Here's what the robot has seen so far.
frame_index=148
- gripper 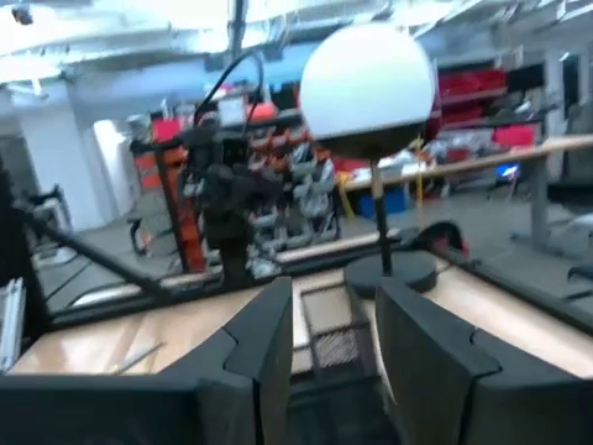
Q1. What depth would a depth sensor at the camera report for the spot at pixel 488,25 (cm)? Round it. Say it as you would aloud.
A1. five hundred eight centimetres

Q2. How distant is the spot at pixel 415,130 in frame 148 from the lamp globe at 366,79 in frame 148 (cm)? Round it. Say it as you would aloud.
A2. ten centimetres

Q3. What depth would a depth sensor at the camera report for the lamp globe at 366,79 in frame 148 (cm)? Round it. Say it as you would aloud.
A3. fifty-three centimetres

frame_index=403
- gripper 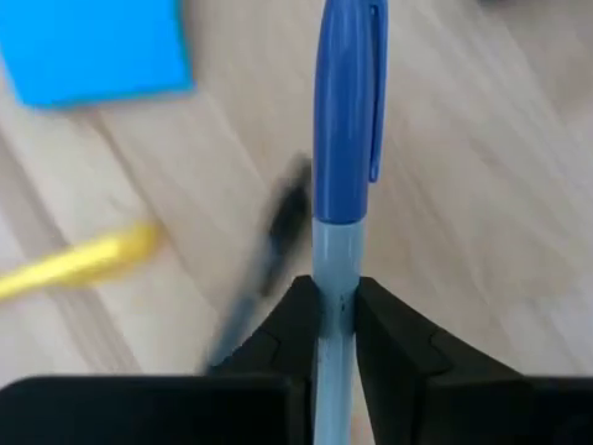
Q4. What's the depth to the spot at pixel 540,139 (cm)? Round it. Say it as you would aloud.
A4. twelve centimetres

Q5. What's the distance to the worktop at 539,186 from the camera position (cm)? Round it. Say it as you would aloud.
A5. thirteen centimetres

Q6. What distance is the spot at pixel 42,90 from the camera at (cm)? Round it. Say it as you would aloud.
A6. sixteen centimetres

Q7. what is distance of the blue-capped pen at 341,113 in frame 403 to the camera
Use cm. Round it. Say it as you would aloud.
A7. eight centimetres

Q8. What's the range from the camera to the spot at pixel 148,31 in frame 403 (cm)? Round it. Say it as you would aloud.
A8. fourteen centimetres

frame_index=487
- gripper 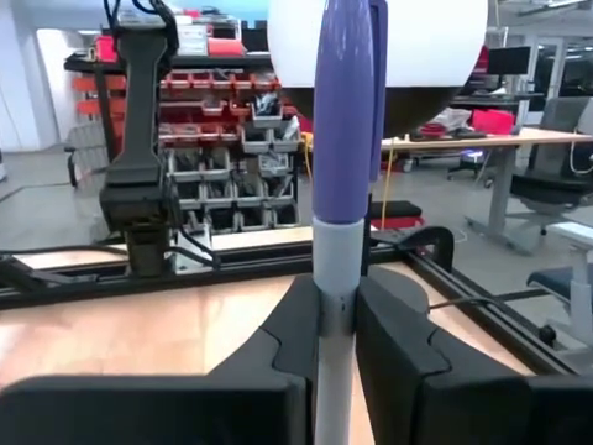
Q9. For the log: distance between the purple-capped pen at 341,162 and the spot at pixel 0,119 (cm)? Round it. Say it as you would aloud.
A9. six hundred one centimetres

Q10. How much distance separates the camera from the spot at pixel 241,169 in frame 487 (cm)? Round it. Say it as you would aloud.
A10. two hundred fourteen centimetres

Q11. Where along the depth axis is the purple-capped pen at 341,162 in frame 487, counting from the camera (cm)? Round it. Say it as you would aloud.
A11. nine centimetres

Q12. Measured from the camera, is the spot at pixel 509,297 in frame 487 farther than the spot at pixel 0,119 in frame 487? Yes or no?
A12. no

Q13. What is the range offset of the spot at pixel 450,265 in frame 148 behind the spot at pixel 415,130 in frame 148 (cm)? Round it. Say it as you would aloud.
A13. twelve centimetres

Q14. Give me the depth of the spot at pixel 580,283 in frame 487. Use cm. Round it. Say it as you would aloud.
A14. one hundred twenty-three centimetres

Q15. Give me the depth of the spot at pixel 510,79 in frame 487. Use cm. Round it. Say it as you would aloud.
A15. four hundred four centimetres

